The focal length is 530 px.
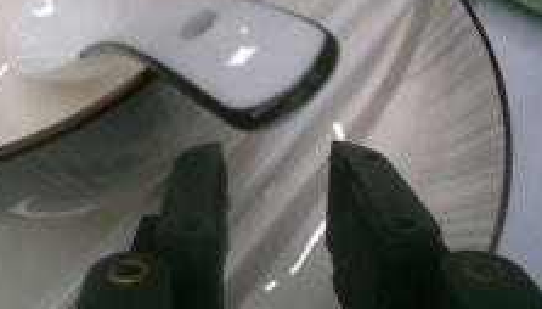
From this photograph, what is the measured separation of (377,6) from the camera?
16.4 cm

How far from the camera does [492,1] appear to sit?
183 mm

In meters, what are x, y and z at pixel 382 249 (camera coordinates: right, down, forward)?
(0.015, 0.013, 0.072)

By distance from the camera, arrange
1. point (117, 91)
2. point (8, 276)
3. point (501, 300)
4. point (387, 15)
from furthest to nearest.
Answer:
point (387, 15) > point (8, 276) > point (117, 91) > point (501, 300)

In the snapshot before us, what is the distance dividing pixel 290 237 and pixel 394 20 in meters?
0.071

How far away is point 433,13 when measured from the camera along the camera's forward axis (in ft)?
0.494

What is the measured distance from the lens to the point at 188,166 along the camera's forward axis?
91 millimetres

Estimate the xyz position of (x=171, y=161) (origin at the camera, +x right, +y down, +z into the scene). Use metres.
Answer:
(-0.019, 0.001, 0.099)

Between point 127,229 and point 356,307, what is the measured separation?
0.083 meters

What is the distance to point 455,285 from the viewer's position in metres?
0.066

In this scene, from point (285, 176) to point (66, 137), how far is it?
0.076 m

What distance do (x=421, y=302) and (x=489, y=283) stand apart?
10 millimetres

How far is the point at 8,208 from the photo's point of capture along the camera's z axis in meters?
0.102

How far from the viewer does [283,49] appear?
6.6 centimetres

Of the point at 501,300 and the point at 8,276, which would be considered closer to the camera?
the point at 501,300

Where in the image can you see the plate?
(453, 118)

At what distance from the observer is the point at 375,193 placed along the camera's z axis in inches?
3.21

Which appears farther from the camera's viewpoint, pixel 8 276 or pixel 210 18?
pixel 8 276
